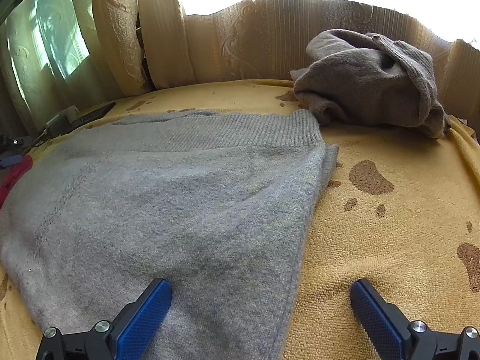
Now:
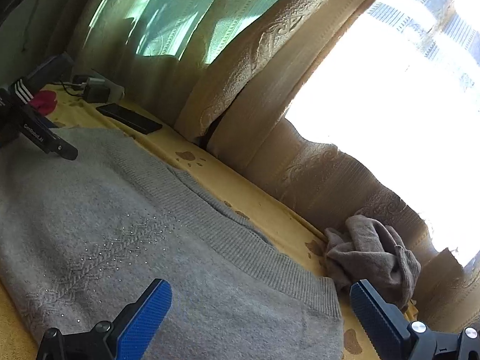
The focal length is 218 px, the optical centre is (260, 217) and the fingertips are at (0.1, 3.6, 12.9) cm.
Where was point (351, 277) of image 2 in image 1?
[330, 96]
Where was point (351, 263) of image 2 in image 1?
[318, 79]
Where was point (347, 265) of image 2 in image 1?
[316, 85]
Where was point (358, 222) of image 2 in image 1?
[313, 41]
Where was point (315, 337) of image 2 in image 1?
[269, 179]
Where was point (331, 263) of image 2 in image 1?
[301, 95]
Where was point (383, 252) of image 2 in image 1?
[355, 49]
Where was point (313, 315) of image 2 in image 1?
[272, 154]
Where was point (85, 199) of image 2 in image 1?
[48, 189]
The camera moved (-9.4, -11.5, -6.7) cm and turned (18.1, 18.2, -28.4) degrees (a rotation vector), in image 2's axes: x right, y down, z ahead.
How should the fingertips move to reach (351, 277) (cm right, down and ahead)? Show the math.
Same point in image 1: (330, 96)
Lens distortion: too large to triangulate
Depth ≈ 30.2 cm
Right of the camera ≈ 13.9 cm
Down from the camera ≈ 9.1 cm
From the fingertips = (right, down, depth) - fingertips = (13.9, 9.1, 30.2) - (0.1, 3.6, 12.9) = (13.8, 5.5, 17.3) cm
Would the fingertips close on that exact spot? no
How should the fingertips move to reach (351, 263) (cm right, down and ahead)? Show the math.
Same point in image 1: (318, 79)
Lens distortion: too large to triangulate
Depth ≈ 29.7 cm
Right of the camera ≈ 13.5 cm
Down from the camera ≈ 6.8 cm
From the fingertips = (right, down, depth) - fingertips = (13.5, 6.8, 29.7) - (0.1, 3.6, 12.9) = (13.4, 3.2, 16.8) cm
Would the fingertips close on that exact spot? no
